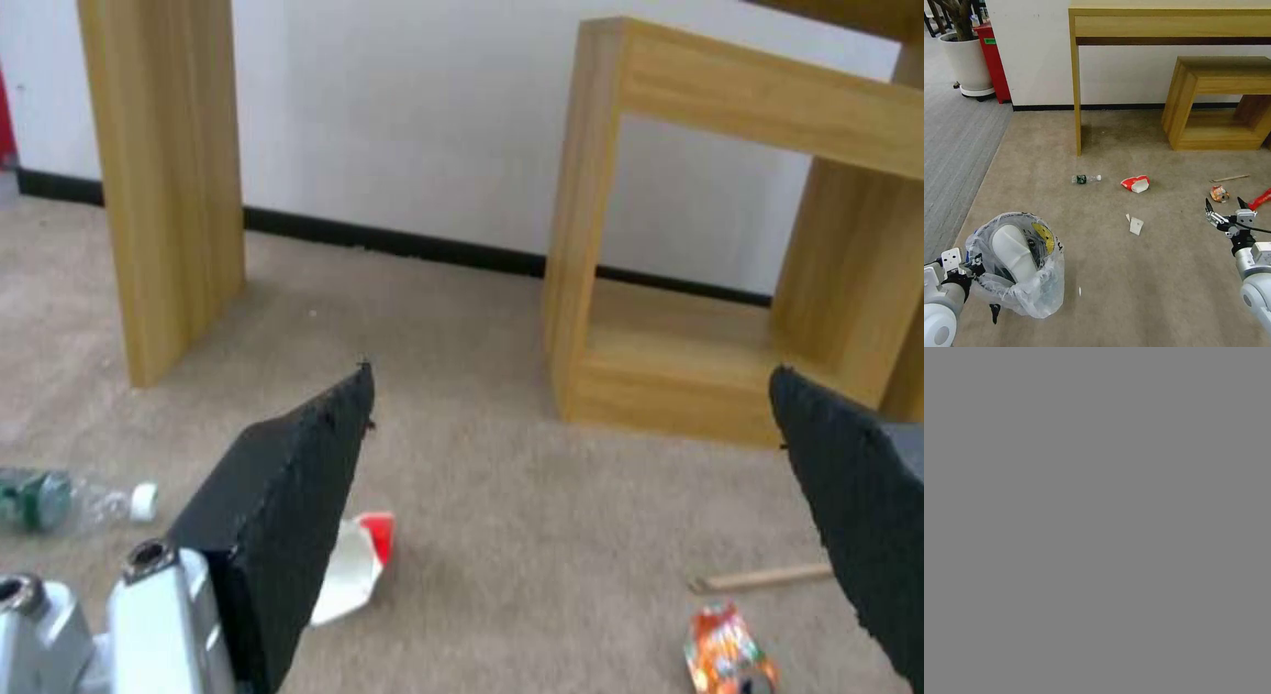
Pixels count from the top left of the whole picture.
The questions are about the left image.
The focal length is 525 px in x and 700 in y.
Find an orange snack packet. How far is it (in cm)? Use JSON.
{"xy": [726, 675], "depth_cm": 53.2}
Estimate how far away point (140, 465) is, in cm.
65.9
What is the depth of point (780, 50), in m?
1.308
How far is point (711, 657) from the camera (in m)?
0.546
